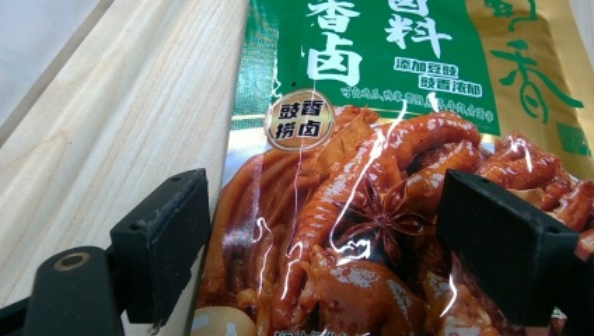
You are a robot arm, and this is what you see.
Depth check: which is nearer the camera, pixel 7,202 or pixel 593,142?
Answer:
Pixel 7,202.
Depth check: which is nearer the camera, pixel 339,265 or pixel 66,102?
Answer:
Pixel 339,265.
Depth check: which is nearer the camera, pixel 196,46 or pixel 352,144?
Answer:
Pixel 352,144.
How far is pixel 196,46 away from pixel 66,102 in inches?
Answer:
2.2 in.
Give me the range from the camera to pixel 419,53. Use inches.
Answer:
4.9 in.
